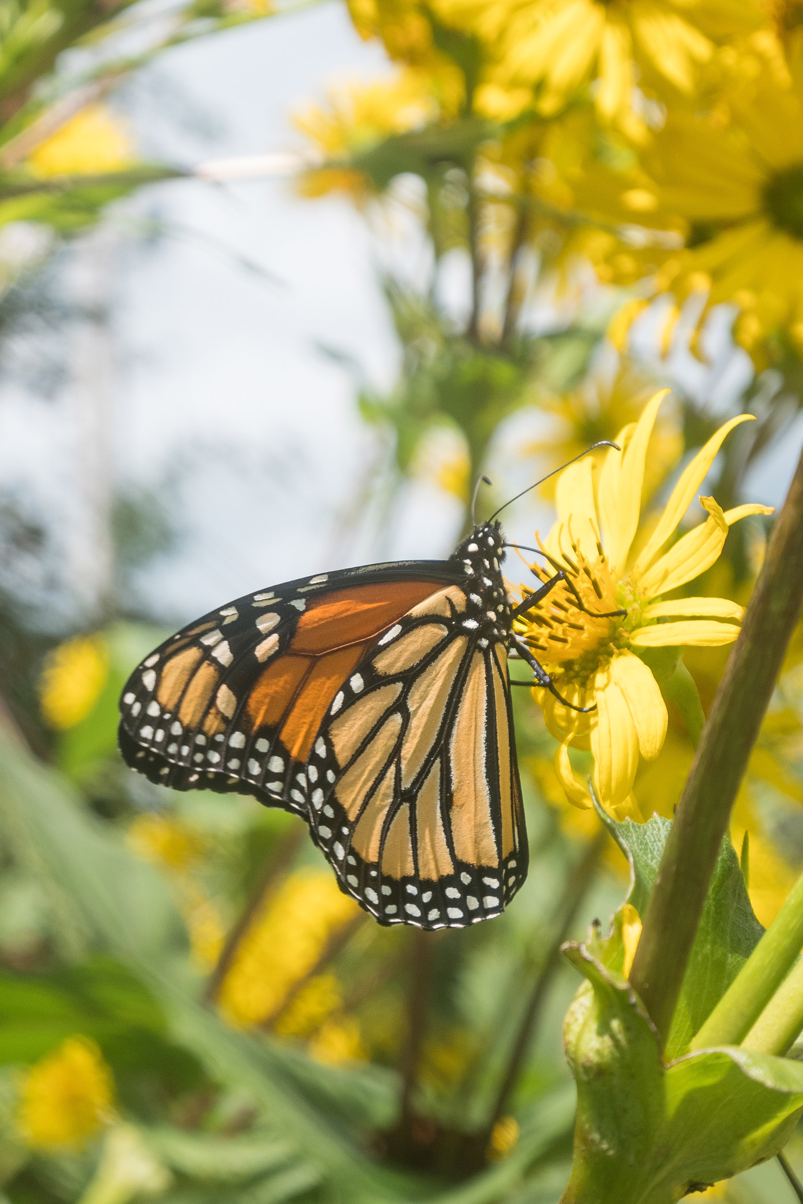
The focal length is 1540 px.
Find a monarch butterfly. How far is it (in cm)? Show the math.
Location: (361, 724)
Edges: (159, 648), (520, 785)
Size in pixels = sqrt((520 - 159)**2 + (785 - 648)**2) = 386 px
True size ~ 4.8 cm
Distance from the camera = focal length * true size / size in pixels = 1540 * 4.8 / 386 = 19.2 cm
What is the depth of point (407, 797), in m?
0.180
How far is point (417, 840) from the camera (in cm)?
18.0
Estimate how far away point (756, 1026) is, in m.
0.122
